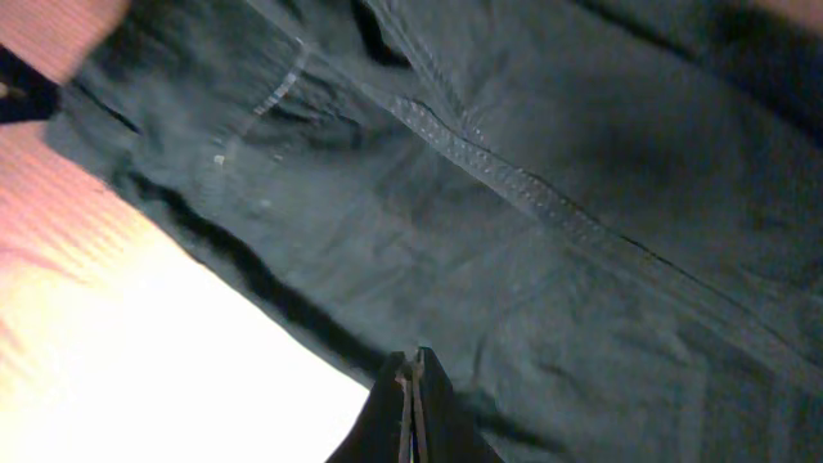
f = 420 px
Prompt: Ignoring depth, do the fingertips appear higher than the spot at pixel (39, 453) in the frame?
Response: yes

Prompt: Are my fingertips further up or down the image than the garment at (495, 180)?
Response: down

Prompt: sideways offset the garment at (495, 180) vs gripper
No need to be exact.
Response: right 4cm

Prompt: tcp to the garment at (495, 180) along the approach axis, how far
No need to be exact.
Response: 12cm

